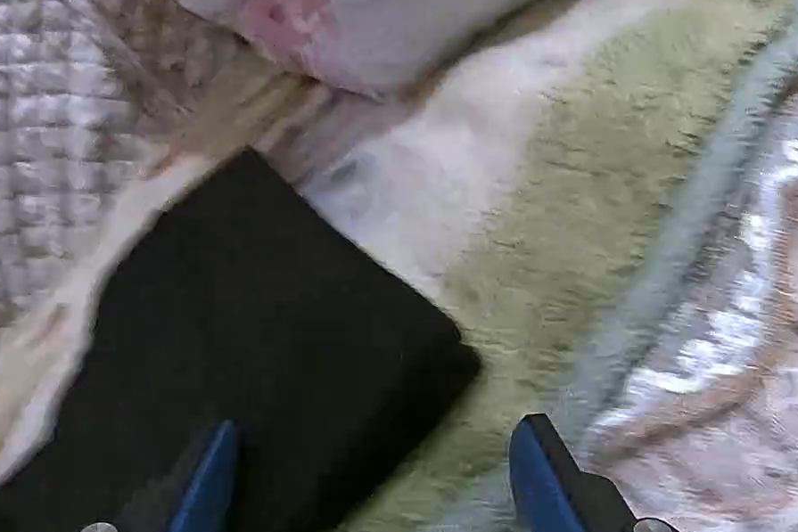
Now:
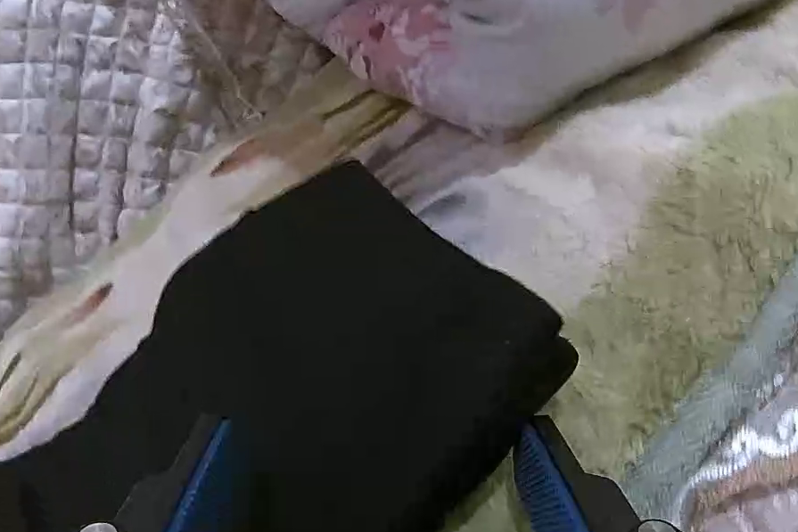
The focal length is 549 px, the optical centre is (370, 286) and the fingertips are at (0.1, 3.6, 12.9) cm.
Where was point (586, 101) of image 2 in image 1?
[476, 47]
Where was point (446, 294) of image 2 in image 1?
[326, 277]
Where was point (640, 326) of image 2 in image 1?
[523, 273]
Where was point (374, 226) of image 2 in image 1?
[267, 212]
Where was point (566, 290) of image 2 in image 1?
[447, 247]
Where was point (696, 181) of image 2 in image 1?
[572, 111]
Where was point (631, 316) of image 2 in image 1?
[513, 264]
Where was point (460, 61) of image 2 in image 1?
[341, 30]
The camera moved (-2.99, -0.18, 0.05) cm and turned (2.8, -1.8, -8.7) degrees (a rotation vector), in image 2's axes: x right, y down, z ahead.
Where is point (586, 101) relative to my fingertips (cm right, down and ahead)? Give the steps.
In image 1: (476, 47)
Lens distortion: too large to triangulate
Depth by eye ≈ 21.5 cm
Right of the camera ≈ 9.4 cm
Down from the camera ≈ -8.1 cm
Offset = (right, down, depth) - fingertips = (9.4, -8.1, 21.5) - (0.1, 3.6, 12.9) = (9.3, -11.7, 8.6) cm
Between the fingers? no
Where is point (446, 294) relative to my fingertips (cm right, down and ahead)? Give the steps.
In image 1: (326, 277)
Lens distortion: small
Without the rotation = (326, 277) rotated by (-2.8, 1.8, 8.7) degrees = (343, 298)
Parallax in x = 343 - 446 = -103 px
Pixels from centre = 343 - 370 = -27 px
Depth = (focal length · move right - pixels from centre · move ahead) / parallax = (549 · (-2.99) - (-27) · 0.05) / (-103) = (-1641.51 - (-1.35)) / (-103) = -1640.16 / (-103) = 15.9 cm
Right of the camera = (x - centre x) · depth / focal length = (446 - 370) · 15.9 / 549 = 2.2 cm
Down from the camera = (y - centre y) · depth / focal length = (294 - 286) · 15.9 / 549 = 0.2 cm
Offset = (right, down, depth) - fingertips = (2.2, 0.2, 15.9) - (0.1, 3.6, 12.9) = (2.1, -3.4, 3.0) cm
Between the fingers? no
